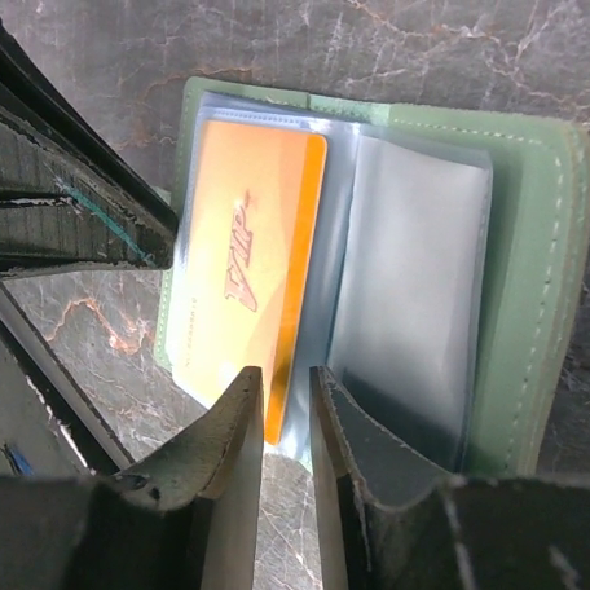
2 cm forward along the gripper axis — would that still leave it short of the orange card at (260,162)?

yep

